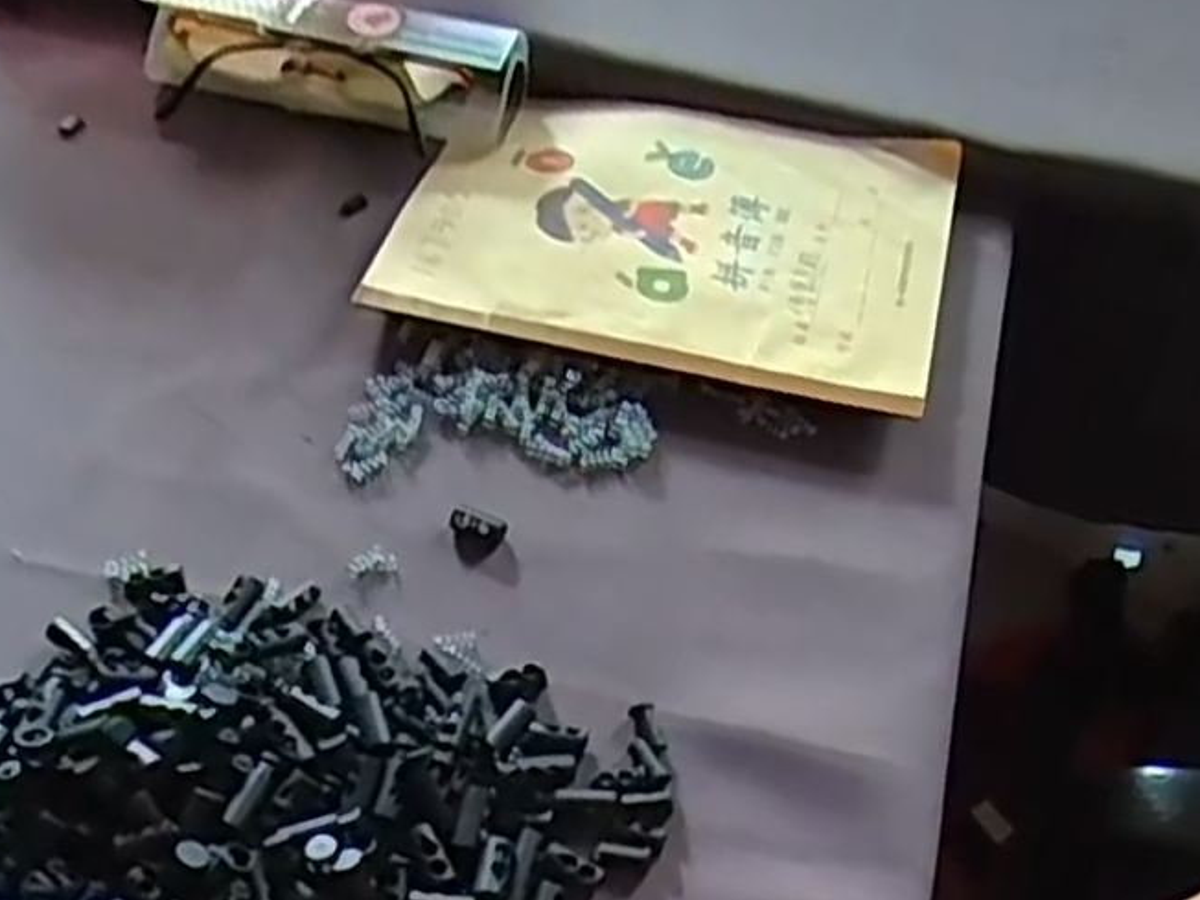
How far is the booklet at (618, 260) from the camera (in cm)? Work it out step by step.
Edge pixels: (407, 199), (944, 283)
Physical size ≈ 20.7 cm
Apparent size = sqrt((944 - 407)^2 + (283 - 199)^2) = 544 px
Focal length ≈ 1290 px
Distance from the camera = focal length * physical size / apparent size = 1290 * 20.7 / 544 = 49.1 cm
